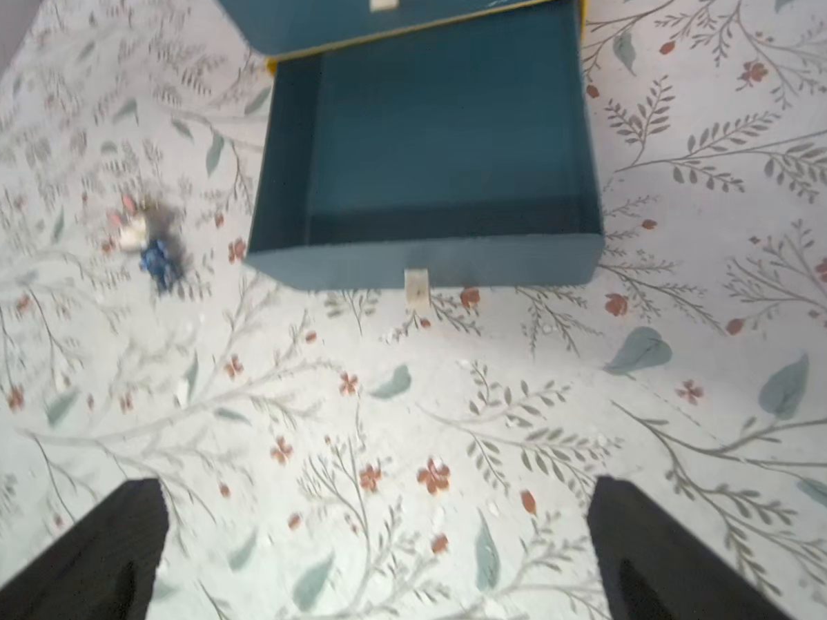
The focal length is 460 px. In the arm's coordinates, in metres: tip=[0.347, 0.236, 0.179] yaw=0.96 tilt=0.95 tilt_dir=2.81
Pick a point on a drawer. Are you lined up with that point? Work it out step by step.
Drawer: pixel (430, 152)
Going straight down, the gripper lands at: (498, 490)
Error right in the picture: about -0.026 m
Error up in the picture: about 0.198 m
Picture right, in the arm's axes = (cos(yaw), sin(yaw)) = (cos(0.96), sin(0.96)) = (0.574, 0.819)
Picture up, in the arm's axes = (-sin(yaw), cos(yaw)) = (-0.819, 0.574)
Move = error right * picture right + error up * picture up = -0.026 * (0.574, 0.819) + 0.198 * (-0.819, 0.574) = (-0.177, 0.092) m
Goal = tip + move = (0.347, 0.236) + (-0.177, 0.092) = (0.170, 0.328) m
Length of the move = sqrt((-0.177)^2 + 0.092^2) = 0.199 m
Lined up (within 0.02 m)? 0.199 >= 0.02, so no
